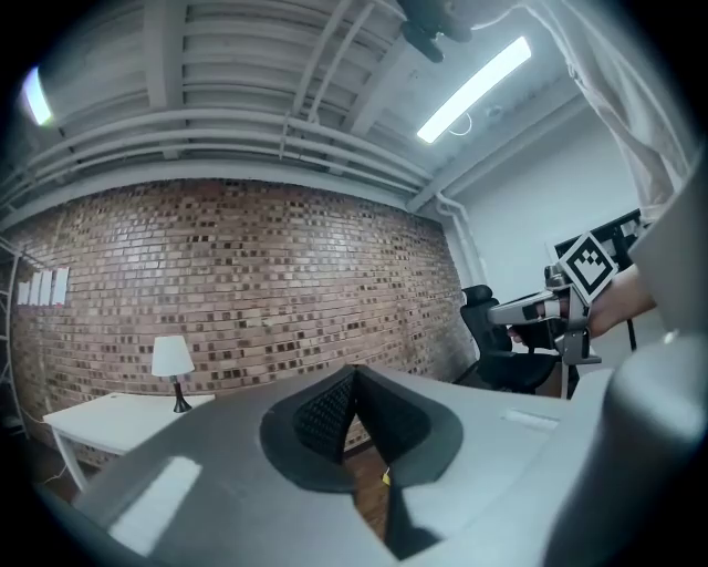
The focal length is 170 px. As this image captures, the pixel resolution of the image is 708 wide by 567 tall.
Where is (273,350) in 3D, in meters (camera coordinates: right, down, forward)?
(-0.521, 0.443, 0.973)

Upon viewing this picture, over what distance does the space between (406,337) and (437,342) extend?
506 millimetres

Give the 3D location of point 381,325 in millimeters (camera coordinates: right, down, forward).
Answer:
(230, 378, 1423)

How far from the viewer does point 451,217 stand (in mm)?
2141

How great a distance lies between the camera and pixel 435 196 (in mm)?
1955

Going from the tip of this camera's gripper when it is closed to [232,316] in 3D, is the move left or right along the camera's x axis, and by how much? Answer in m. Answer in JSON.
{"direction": "left", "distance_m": 0.776}

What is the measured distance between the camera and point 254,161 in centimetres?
125.6

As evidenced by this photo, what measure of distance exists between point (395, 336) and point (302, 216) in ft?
4.42

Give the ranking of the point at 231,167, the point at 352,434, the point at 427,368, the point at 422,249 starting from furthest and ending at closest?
the point at 422,249
the point at 427,368
the point at 231,167
the point at 352,434

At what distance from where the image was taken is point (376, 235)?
1719 millimetres

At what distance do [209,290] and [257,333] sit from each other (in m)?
0.42

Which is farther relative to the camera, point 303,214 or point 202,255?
point 303,214

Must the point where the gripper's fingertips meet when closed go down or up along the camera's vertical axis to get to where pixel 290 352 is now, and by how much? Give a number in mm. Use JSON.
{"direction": "down", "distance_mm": 416}

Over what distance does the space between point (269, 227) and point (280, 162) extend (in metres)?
0.81

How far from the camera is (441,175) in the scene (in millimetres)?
1719

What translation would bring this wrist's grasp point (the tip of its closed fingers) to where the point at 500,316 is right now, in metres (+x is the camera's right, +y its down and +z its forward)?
(0.198, -0.005, 0.080)

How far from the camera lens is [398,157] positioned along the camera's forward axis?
58.17 inches

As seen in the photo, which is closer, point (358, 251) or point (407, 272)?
point (358, 251)

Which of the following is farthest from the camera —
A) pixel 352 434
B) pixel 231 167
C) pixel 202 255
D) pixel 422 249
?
pixel 422 249

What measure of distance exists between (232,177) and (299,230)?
0.79 m

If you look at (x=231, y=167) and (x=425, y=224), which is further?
(x=425, y=224)

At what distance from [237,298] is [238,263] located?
247 millimetres

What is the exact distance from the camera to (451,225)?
96.56 inches

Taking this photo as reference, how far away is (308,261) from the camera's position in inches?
49.78

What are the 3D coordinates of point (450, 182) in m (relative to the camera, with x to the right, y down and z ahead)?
(1.146, -1.192, 1.664)

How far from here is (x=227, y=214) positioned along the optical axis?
1.04 m

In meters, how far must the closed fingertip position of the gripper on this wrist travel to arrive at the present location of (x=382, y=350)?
1.38
